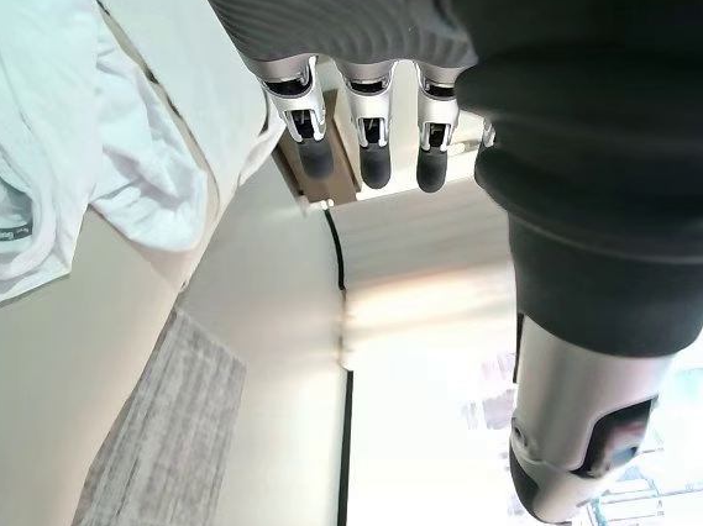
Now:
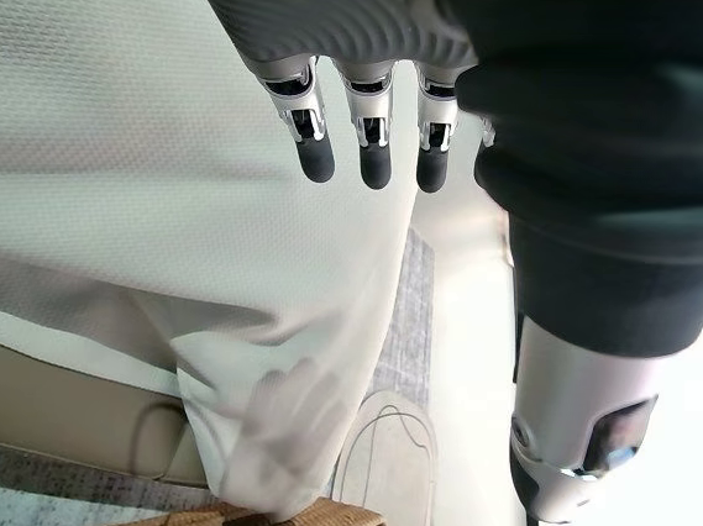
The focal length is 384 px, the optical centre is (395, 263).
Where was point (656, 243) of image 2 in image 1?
on the gripper
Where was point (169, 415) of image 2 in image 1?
out of view
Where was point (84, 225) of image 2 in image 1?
out of view
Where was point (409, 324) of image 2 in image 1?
[195, 460]
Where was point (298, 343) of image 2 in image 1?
out of view
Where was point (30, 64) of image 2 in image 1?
out of view
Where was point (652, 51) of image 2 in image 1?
on the gripper
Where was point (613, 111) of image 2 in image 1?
on the gripper
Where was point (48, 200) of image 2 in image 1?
out of view
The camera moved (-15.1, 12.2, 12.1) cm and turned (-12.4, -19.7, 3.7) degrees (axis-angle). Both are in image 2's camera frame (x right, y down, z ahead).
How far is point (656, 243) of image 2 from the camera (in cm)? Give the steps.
Match in image 1: it moves with the camera, so can't triangulate
Estimated depth ~ 5.3 cm
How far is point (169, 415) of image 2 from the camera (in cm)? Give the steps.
Match in image 1: out of view, so can't triangulate
Estimated depth ~ 28.7 cm
